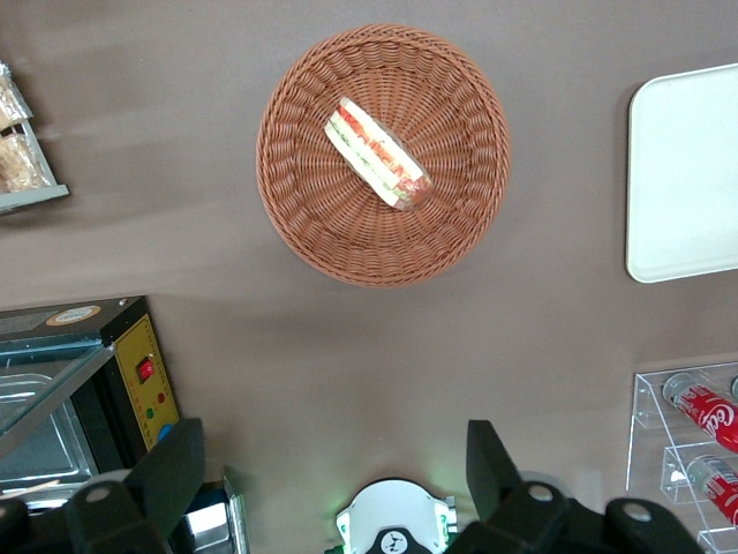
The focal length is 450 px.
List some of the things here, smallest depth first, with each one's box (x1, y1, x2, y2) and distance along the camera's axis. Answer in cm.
1. plastic-wrapped bread: [324, 97, 434, 210]; 47.5 cm
2. white tray: [0, 121, 69, 215]; 50.1 cm
3. brown wicker basket: [257, 25, 510, 287]; 53.5 cm
4. plastic-wrapped bread: [0, 134, 51, 193]; 54.4 cm
5. white tray: [626, 63, 738, 283]; 58.1 cm
6. red cola bottle: [663, 373, 738, 454]; 59.8 cm
7. clear acrylic rack: [626, 362, 738, 554]; 71.9 cm

